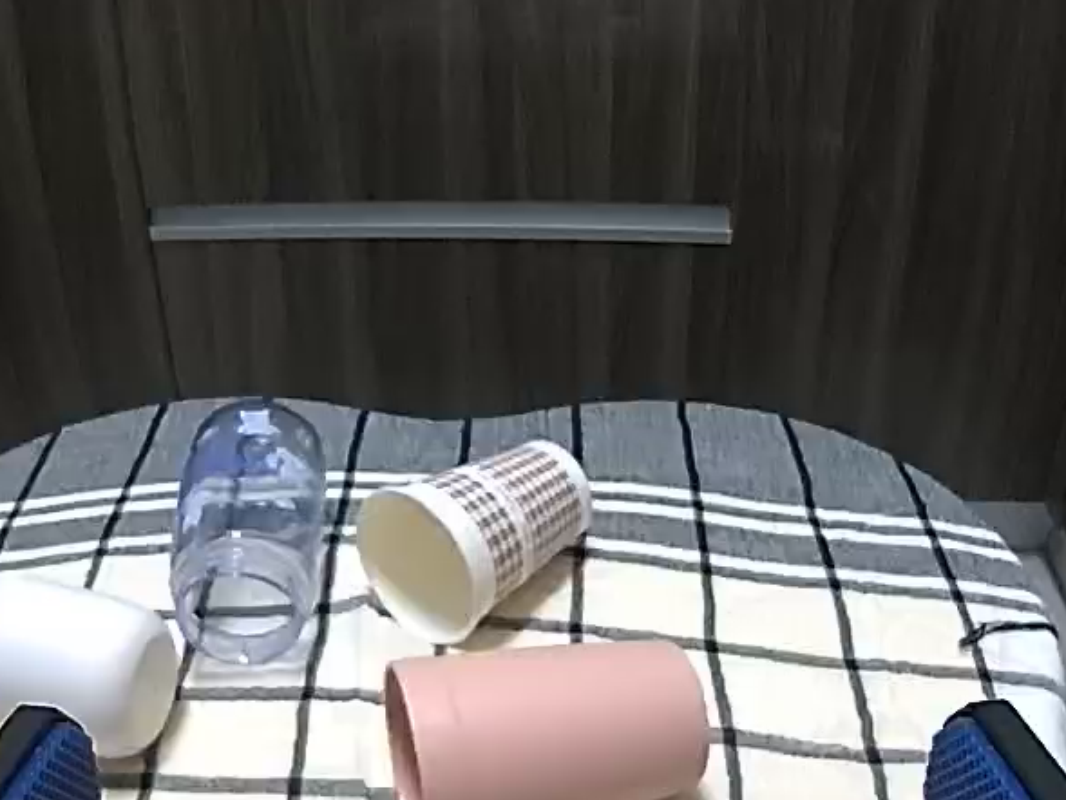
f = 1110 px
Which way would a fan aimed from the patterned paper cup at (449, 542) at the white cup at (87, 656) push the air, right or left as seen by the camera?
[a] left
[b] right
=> a
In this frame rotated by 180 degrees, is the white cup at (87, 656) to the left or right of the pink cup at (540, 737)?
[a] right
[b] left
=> a
